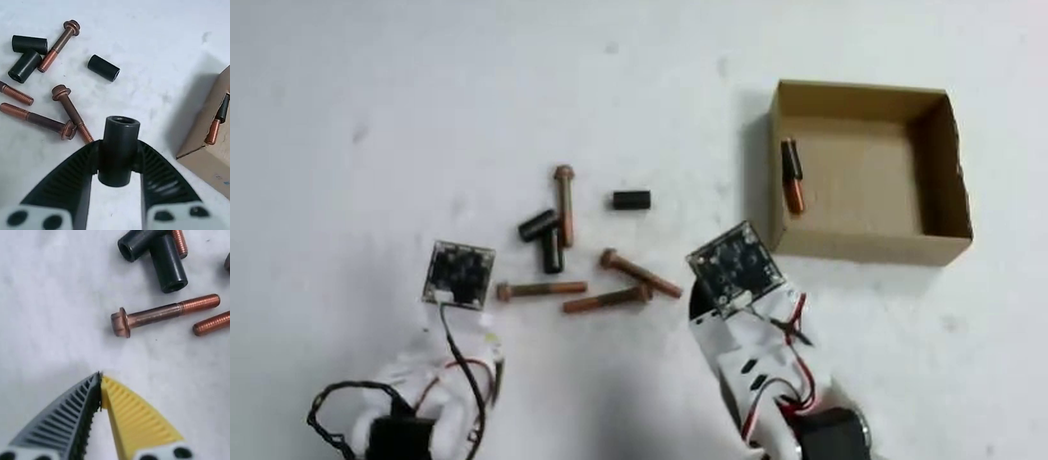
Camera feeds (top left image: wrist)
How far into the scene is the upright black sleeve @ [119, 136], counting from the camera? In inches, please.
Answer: 4 in
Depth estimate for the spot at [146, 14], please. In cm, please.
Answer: 31 cm
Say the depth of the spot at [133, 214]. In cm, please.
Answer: 20 cm
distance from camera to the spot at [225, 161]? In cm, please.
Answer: 18 cm
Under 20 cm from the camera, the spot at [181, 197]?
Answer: yep
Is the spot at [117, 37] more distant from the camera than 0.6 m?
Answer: nope
